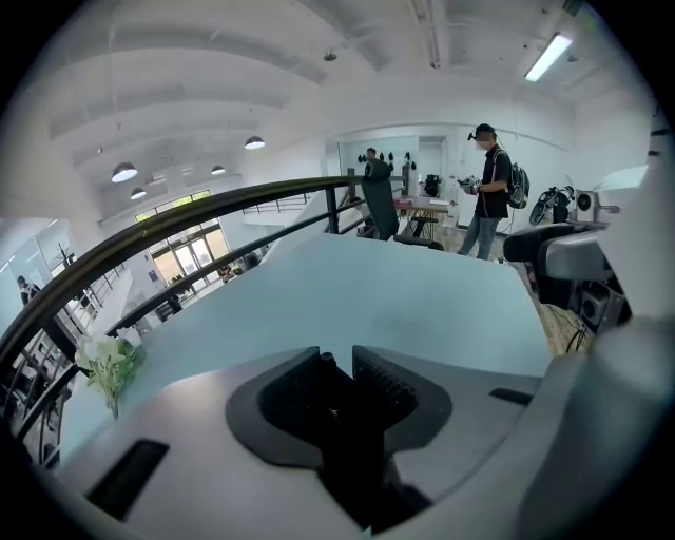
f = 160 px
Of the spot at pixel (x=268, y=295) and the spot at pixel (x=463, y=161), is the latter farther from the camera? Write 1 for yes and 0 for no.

1

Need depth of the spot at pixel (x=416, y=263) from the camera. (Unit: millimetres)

The camera is 482 millimetres from the spot at pixel (x=416, y=263).

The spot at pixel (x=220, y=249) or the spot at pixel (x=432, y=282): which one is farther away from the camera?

I'd go with the spot at pixel (x=220, y=249).

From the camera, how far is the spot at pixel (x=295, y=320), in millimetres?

The camera is 324 millimetres from the spot at pixel (x=295, y=320).

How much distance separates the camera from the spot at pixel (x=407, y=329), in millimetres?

Around 275 millimetres.

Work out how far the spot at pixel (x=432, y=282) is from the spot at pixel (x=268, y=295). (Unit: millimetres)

It's about 441 millimetres.

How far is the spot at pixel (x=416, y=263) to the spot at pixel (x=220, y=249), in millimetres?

Straight line: 9179 millimetres.

